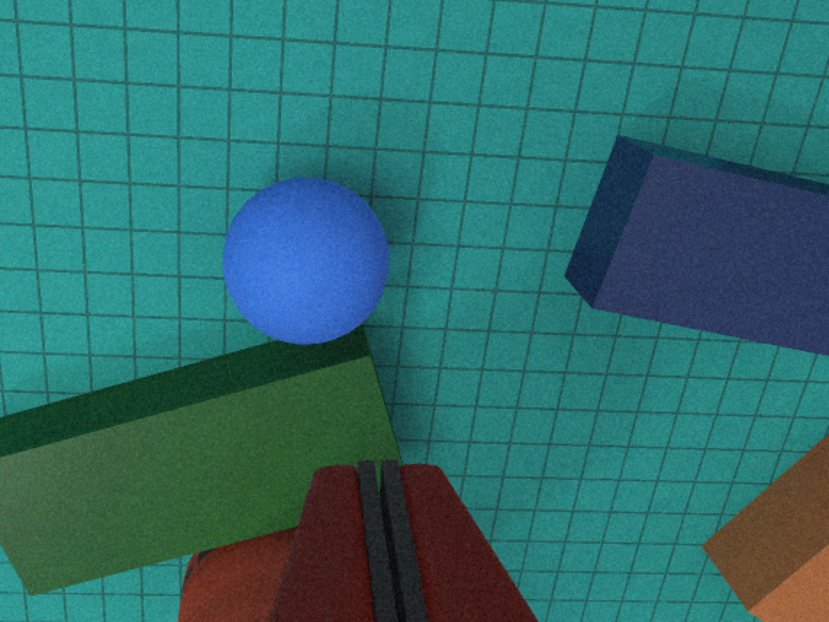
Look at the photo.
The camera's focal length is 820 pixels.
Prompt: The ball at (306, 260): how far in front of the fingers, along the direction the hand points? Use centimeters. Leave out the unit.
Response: 7.4

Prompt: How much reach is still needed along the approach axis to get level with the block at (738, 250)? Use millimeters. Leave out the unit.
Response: 93

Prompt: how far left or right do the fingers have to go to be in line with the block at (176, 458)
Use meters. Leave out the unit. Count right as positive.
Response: -0.043

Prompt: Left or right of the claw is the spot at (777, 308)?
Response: right

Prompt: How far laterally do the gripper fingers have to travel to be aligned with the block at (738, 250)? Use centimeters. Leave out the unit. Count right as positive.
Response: 9.6

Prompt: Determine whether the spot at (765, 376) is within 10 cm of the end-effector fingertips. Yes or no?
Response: no

